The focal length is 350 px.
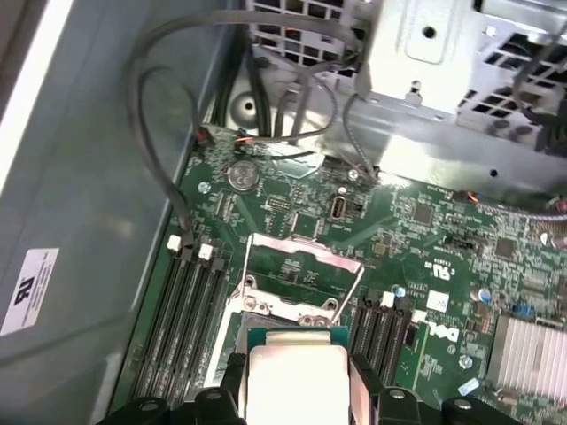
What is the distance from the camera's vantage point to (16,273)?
11.4 cm

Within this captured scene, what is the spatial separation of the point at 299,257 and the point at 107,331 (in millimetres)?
121

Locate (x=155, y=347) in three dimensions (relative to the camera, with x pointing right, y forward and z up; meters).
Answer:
(-0.082, 0.223, -0.084)

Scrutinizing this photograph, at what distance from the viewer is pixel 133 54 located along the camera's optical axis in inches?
5.58

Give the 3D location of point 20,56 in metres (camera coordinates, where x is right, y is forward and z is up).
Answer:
(-0.067, 0.089, 0.041)

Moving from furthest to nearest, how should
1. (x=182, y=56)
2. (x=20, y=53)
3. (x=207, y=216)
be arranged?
1. (x=207, y=216)
2. (x=182, y=56)
3. (x=20, y=53)

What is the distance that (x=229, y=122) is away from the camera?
0.853ft

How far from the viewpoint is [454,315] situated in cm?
22.7

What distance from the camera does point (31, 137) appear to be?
104 millimetres

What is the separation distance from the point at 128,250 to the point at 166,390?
0.314 ft

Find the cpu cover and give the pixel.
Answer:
(303, 265)

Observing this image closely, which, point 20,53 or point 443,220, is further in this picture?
point 443,220

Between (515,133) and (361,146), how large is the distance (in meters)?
0.115

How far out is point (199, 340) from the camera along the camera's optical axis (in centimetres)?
22.3

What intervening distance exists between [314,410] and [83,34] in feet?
0.515

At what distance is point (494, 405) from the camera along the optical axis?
0.724 ft

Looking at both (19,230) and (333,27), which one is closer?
(19,230)

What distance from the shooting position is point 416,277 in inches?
9.07
